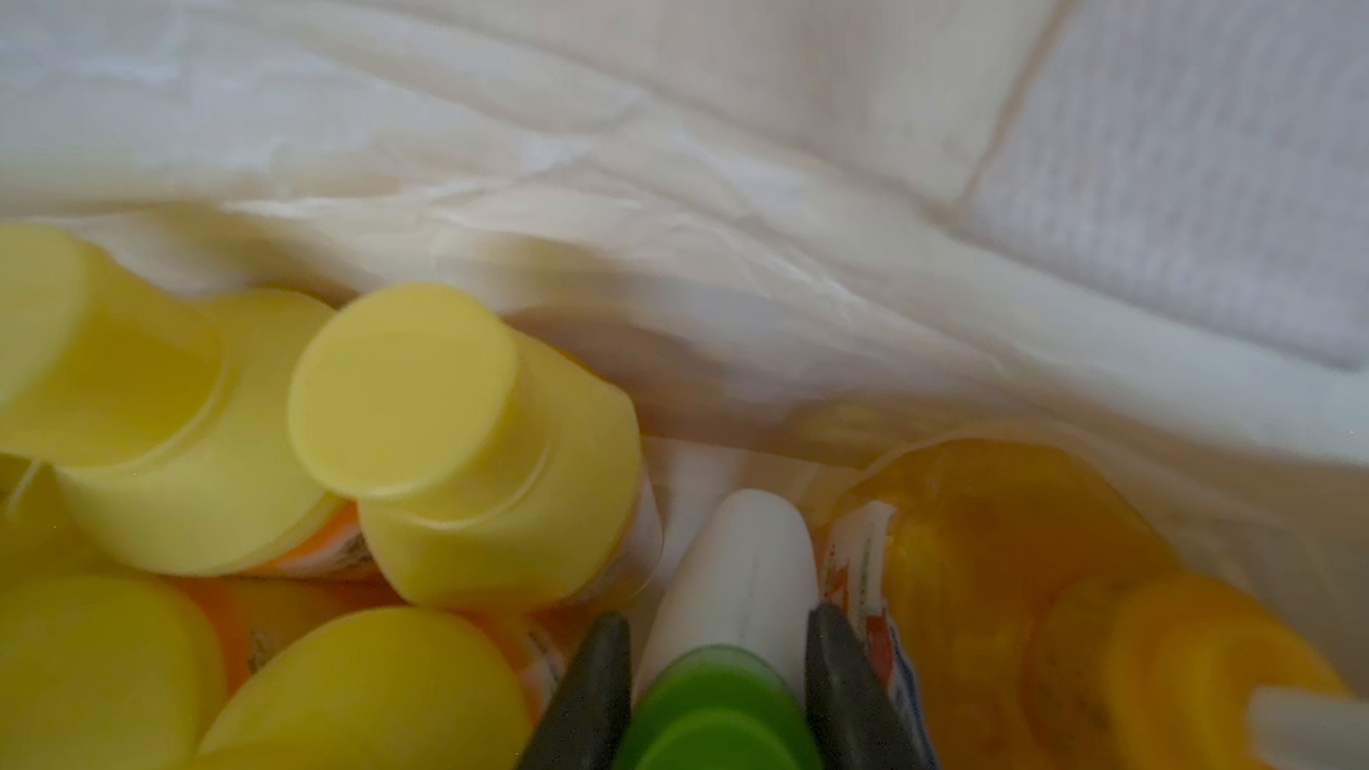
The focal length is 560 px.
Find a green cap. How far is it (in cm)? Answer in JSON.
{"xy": [718, 759], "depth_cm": 6.2}
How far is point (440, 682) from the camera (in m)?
0.089
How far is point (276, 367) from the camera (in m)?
0.100
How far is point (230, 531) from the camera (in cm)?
9.8
